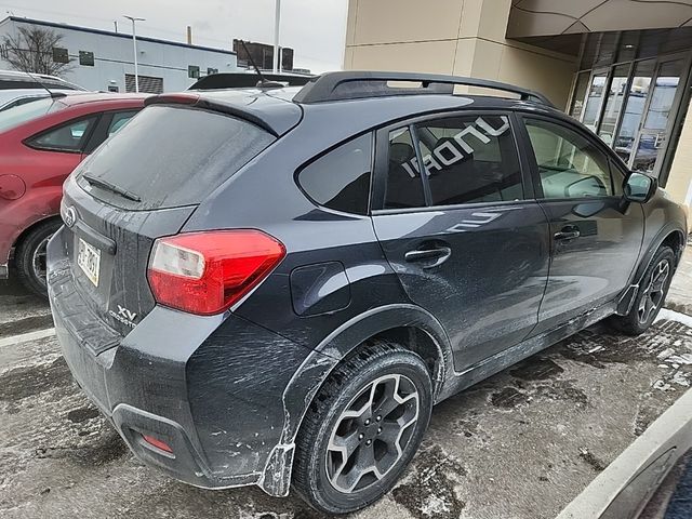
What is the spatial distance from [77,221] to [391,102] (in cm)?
138

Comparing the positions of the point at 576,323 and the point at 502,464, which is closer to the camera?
the point at 502,464

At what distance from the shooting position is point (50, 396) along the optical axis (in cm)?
277

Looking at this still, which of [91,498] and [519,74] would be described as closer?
[91,498]

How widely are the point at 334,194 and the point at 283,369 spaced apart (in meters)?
0.64

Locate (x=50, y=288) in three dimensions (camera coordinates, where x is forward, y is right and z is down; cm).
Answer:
(233, -136, 13)

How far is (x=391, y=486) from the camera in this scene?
225cm

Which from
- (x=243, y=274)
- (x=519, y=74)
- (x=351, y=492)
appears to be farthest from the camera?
(x=519, y=74)

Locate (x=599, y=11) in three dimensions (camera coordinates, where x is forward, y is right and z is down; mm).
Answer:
(7992, 3979, -3894)

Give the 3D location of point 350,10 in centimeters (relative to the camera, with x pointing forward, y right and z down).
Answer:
(1113, 11, -545)

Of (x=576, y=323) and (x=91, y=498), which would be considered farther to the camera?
(x=576, y=323)

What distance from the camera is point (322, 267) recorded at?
172 cm

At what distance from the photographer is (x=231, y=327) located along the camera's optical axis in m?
1.58

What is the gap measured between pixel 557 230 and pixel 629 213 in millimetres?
921

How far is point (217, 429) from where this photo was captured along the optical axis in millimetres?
1646

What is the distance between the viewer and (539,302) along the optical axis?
269 centimetres

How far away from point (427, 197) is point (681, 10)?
24.0 feet

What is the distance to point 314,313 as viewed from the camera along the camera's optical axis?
5.60 ft

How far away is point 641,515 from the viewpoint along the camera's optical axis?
1.30 metres

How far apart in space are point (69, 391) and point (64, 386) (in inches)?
3.0

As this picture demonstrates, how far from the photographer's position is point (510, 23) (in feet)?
29.6

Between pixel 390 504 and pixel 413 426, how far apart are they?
34cm

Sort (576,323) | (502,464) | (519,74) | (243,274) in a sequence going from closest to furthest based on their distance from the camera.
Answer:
(243,274) → (502,464) → (576,323) → (519,74)
